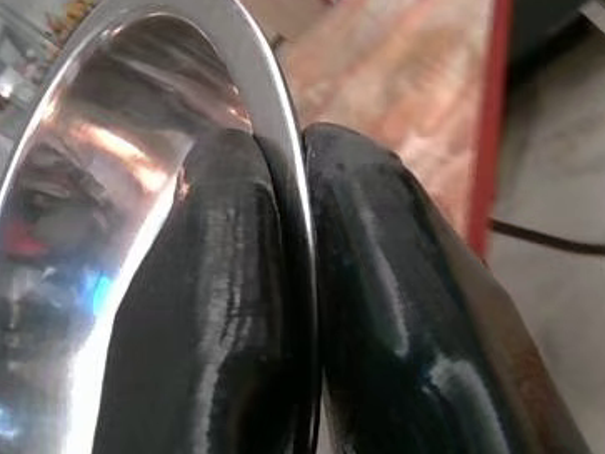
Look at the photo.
**Question:** Would you say pixel (134, 211) or pixel (257, 104) is farther from the camera?
**Answer:** Pixel (134, 211)

**Question:** Check the photo: how much farther is pixel (80, 147) than pixel (139, 297)?
**Answer:** 12.3 cm

**Question:** How far away does pixel (39, 146) sit from the point where this was shot?
**Answer:** 19.1 cm

